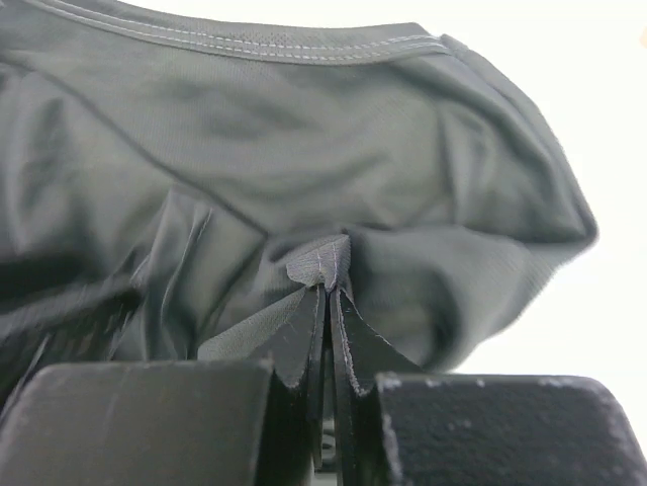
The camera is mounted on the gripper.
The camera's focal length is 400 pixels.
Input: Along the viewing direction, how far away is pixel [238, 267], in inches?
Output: 7
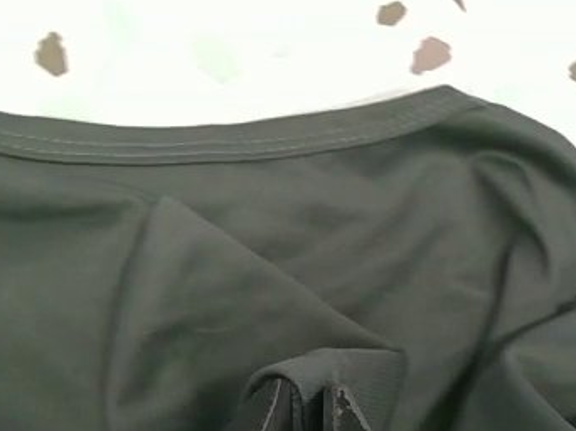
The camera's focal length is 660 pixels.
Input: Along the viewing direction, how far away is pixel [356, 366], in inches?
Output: 7
